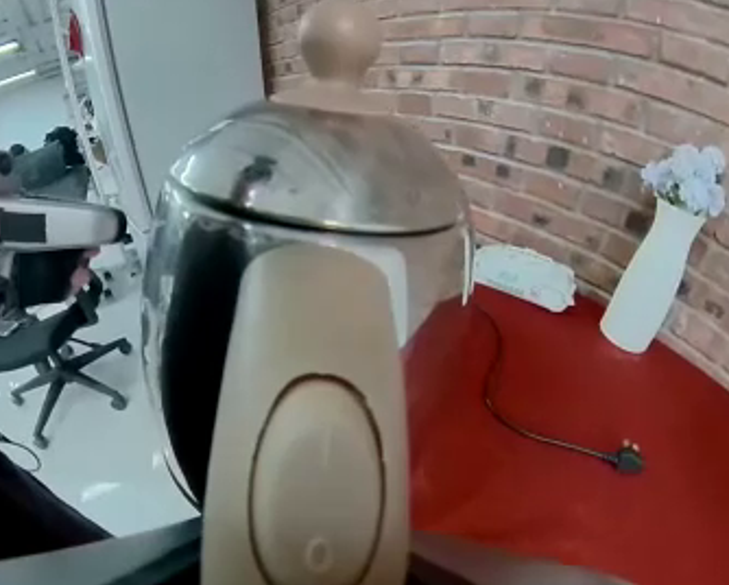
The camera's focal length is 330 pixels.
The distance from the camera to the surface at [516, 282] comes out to 61.0 cm.
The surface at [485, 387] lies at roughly 42.4 cm from the camera.
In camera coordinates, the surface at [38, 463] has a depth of 79.6 cm.
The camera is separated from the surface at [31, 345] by 77.0 cm.
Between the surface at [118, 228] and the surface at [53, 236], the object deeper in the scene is the surface at [118, 228].
